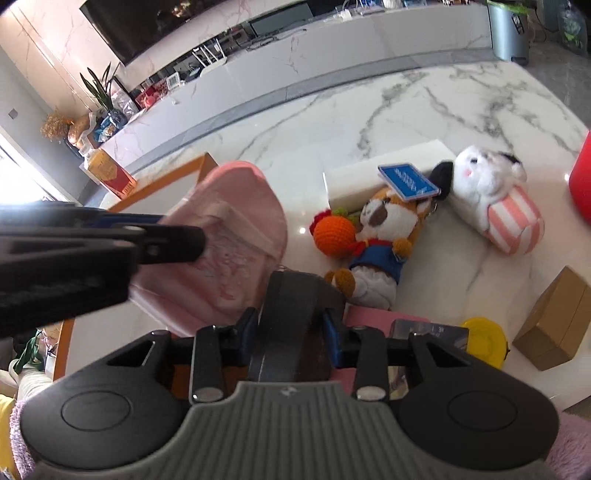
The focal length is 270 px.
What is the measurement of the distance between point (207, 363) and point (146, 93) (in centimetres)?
227.2

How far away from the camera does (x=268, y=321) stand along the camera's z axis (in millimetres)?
139

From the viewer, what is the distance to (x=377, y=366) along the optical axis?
0.069 m

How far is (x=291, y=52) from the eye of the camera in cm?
132.2

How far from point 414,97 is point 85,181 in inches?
114.80

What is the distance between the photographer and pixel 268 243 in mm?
182

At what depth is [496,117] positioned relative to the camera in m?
0.292

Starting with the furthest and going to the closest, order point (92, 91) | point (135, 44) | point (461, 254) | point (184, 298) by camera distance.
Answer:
point (92, 91)
point (135, 44)
point (461, 254)
point (184, 298)

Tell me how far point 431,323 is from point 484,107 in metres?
0.369

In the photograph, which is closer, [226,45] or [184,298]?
[184,298]

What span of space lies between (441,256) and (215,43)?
1.906 meters

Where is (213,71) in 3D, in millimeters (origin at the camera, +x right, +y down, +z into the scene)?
(-481, -1102, 1423)

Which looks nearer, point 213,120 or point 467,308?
point 467,308

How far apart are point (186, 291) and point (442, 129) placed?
37.5 centimetres

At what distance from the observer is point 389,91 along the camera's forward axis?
413 millimetres

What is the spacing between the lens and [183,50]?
57.51 inches

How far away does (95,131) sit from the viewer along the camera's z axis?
5.810 feet

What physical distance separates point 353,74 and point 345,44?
7.85 inches

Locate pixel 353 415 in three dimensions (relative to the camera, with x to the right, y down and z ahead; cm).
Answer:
(1.3, 3.4, 4.8)

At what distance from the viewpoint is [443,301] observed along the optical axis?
0.217 m

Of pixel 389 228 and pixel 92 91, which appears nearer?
pixel 389 228

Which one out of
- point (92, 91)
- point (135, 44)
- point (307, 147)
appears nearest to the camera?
point (307, 147)

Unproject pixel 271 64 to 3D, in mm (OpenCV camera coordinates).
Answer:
(-117, -1102, 1391)
